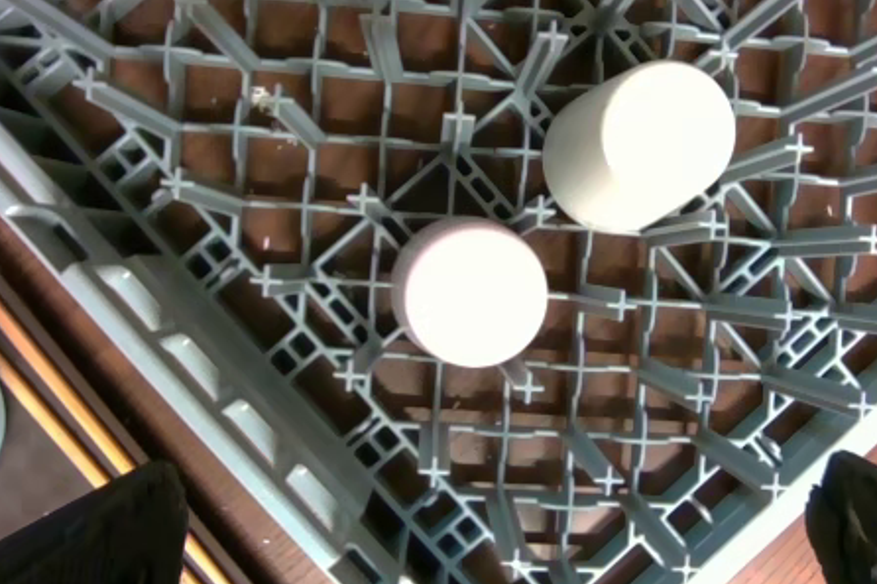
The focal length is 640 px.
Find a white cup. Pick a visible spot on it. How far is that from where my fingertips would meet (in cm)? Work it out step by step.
Where the fingertips would meet: at (486, 514), depth ~ 9.5 cm
White cup: at (640, 138), depth ~ 25.8 cm
Forward = object depth - fingertip depth = 25.8 - 9.5 = 16.3 cm
Right of the fingertips ~ 6.2 cm
Down from the fingertips ~ -9.2 cm
Total distance = sqrt(forward**2 + right**2 + down**2) = sqrt(16.3**2 + 6.2**2 + (-9.2)**2) = 19.7 cm
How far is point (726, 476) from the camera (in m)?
0.370
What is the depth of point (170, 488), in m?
0.092
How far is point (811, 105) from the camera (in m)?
0.344
